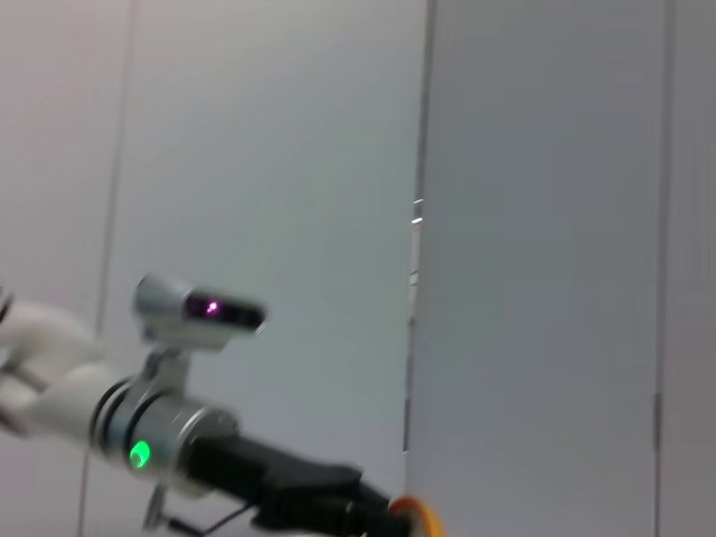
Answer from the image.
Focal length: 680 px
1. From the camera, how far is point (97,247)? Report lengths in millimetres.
821
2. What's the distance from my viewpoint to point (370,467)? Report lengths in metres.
1.000
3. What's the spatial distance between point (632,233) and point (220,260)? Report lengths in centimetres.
50.7
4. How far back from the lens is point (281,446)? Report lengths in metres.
0.933
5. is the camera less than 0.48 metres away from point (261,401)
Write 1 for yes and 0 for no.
0
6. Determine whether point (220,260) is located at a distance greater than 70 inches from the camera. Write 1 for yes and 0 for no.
0
